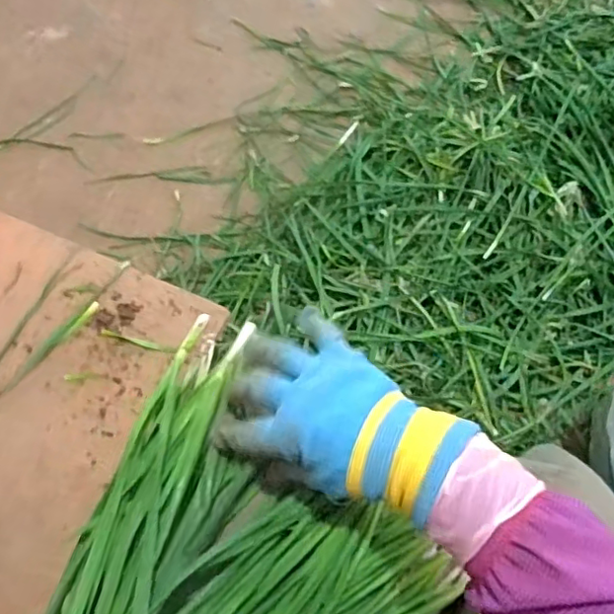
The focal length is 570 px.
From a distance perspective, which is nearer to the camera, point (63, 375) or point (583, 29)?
point (63, 375)

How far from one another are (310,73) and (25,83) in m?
0.589

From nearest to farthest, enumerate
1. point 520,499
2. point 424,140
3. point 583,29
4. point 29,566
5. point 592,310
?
point 520,499 → point 29,566 → point 592,310 → point 424,140 → point 583,29

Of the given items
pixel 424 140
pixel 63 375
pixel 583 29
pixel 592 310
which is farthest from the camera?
pixel 583 29

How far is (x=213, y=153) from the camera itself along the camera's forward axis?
3.639ft

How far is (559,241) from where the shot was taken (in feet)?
2.903

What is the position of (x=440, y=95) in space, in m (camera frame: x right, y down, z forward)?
(0.266, -0.420, 1.104)

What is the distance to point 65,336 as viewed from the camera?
0.586 metres

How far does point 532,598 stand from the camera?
0.269 metres

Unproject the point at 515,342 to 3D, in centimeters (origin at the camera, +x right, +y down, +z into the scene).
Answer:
(31.8, 5.2, 84.9)

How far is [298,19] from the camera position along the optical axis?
1.258m

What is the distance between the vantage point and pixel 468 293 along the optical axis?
89.5 cm

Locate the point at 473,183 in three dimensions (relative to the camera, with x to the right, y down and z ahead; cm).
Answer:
(28.8, -21.4, 96.0)

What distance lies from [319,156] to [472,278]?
38.0cm

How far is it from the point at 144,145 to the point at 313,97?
0.345 meters

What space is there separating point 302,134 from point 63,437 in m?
0.751

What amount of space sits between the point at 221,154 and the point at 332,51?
0.343m

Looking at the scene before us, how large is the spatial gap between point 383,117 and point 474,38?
0.298 metres

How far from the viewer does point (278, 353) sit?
1.256 feet

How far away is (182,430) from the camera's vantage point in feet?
1.338

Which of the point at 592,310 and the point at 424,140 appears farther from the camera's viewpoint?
the point at 424,140

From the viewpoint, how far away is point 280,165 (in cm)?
108.2
